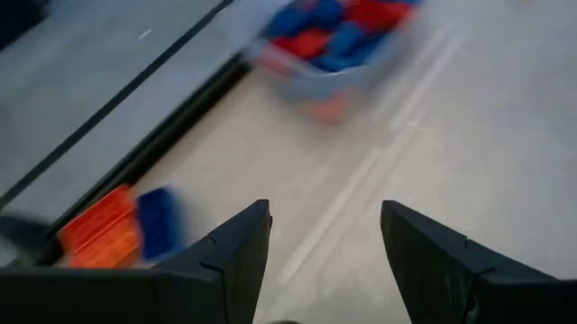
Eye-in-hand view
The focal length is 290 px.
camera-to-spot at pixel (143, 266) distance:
25 centimetres.
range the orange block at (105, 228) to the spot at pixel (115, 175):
6 centimetres.
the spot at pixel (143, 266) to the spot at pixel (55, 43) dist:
229 centimetres.
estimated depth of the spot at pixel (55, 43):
185 centimetres.
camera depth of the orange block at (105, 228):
26 centimetres.
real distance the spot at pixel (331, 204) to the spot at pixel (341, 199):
1 centimetre.
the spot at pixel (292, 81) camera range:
27 centimetres.
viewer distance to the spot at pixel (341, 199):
27 centimetres.
